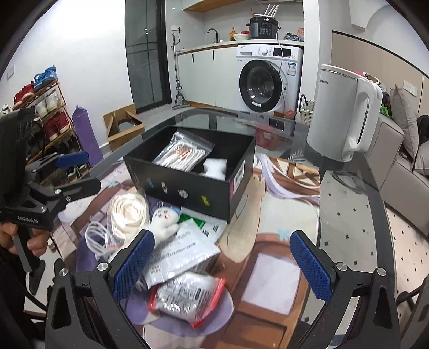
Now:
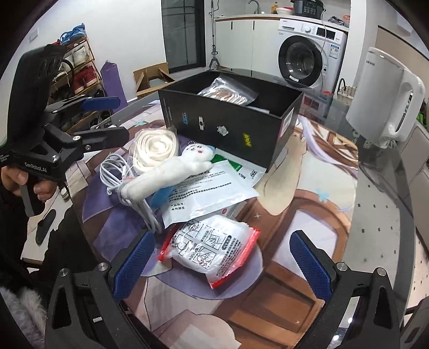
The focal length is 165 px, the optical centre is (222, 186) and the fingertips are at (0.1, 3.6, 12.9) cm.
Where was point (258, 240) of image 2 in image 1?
[226, 285]
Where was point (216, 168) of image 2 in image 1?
[182, 228]
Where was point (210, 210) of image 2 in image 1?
[181, 271]
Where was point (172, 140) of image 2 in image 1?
[142, 204]
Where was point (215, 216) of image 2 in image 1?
[186, 273]
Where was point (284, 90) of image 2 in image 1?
[238, 138]
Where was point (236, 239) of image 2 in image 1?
[205, 290]
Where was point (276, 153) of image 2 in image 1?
[232, 207]
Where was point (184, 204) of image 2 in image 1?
[160, 267]
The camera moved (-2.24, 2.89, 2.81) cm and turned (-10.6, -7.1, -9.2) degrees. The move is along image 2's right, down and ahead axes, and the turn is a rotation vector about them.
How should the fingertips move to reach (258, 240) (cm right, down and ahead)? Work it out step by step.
Same point in image 1: (226, 285)
Lens distortion: too large to triangulate
Estimated depth ≈ 14.1 cm
Right of the camera ≈ 3.3 cm
Down from the camera ≈ 4.9 cm
From the fingertips = (right, down, depth) − fingertips = (3.3, 4.9, 14.1) − (0.1, 3.6, 12.9) = (3.2, 1.3, 1.2) cm
Between the fingers? maybe
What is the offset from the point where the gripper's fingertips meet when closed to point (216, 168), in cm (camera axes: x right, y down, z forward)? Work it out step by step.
Same point in image 1: (182, 228)
Lens distortion: too large to triangulate
Estimated depth ≈ 18.0 cm
Right of the camera = (x − centre x) × depth / focal length = (216 − 222) × 18.0 / 165 = -0.7 cm
Down from the camera = (y − centre y) × depth / focal length = (168 − 186) × 18.0 / 165 = -2.0 cm
From the fingertips = (right, down, depth) − fingertips = (-0.7, -2.0, 18.0) − (0.1, 3.6, 12.9) = (-0.8, -5.6, 5.1) cm
Between the fingers? no
